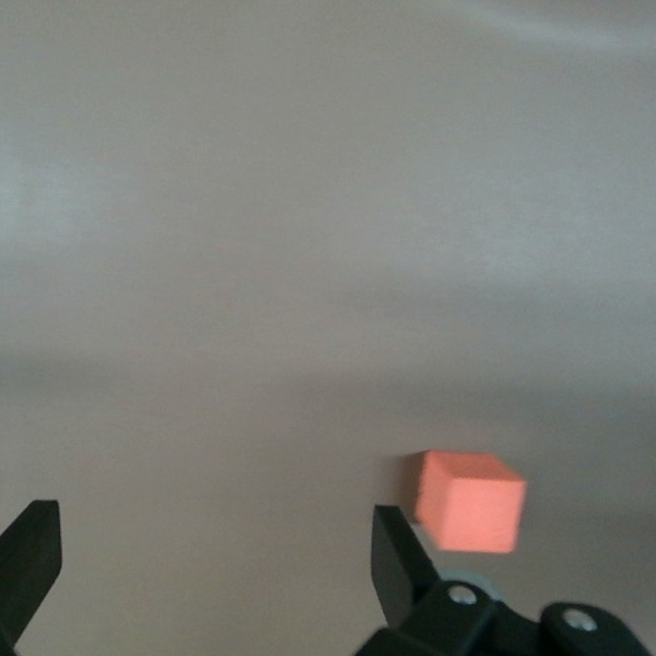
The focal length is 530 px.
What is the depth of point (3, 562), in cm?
11.6
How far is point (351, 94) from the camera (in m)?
0.425
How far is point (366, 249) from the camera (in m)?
0.446
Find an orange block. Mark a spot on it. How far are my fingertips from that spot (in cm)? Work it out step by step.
Where the fingertips would meet: at (217, 534), depth: about 16.4 cm
Orange block: at (472, 495), depth: about 42.4 cm
Forward = object depth - fingertip depth = 42.4 - 16.4 = 26.0 cm
Right of the fingertips: about 18.9 cm
Down from the fingertips: about 6.8 cm
Distance = sqrt(forward^2 + right^2 + down^2) = sqrt(26.0^2 + 18.9^2 + 6.8^2) = 32.9 cm
